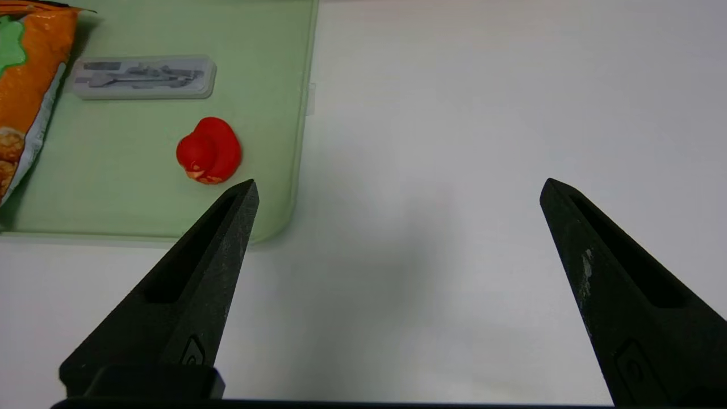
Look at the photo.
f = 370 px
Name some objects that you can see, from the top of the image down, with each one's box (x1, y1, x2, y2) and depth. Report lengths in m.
1. green plastic tray: [0, 0, 317, 242], 0.302 m
2. orange snack bag: [0, 0, 81, 205], 0.300 m
3. clear plastic case: [71, 55, 216, 99], 0.310 m
4. red rubber duck: [176, 117, 242, 185], 0.261 m

